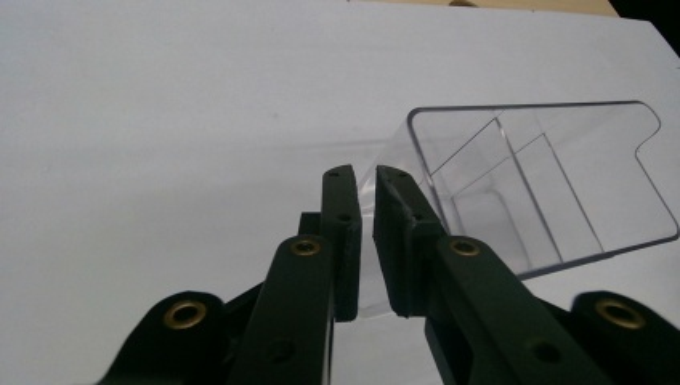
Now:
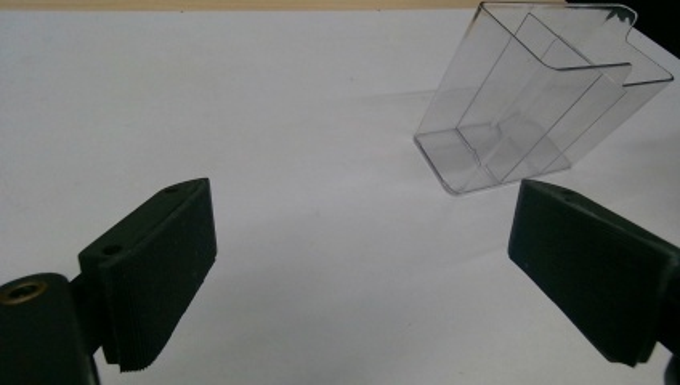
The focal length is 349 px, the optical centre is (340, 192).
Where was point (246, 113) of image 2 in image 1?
[106, 167]
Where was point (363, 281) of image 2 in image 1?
out of view
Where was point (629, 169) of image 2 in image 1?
[604, 274]
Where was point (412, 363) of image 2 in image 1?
out of view
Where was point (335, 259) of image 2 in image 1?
out of view
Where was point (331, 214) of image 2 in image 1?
hidden
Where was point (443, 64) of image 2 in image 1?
[411, 97]
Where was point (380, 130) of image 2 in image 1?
[292, 204]
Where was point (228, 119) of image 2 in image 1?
[77, 177]
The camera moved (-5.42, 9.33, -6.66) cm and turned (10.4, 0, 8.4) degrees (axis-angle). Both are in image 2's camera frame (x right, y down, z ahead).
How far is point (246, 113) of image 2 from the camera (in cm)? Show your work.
Same point in image 1: (106, 167)
Lens distortion: small
With the camera's turn undone = (106, 167) rotated by (-10.4, 0, -8.4) degrees = (107, 265)
Disparity in y = 265 - 113 = 152 px
Pixels from centre = 265 - 192 = 73 px
Depth = (focal length * move down - pixels from centre * move ahead) / disparity = (349 * 9.33 - 73 * (-6.66)) / 152 = (3256.17 - (-486.18)) / 152 = 3742.35 / 152 = 24.6 cm
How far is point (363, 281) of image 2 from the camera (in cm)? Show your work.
Same point in image 1: out of view, so can't triangulate
Depth ~ 18.8 cm
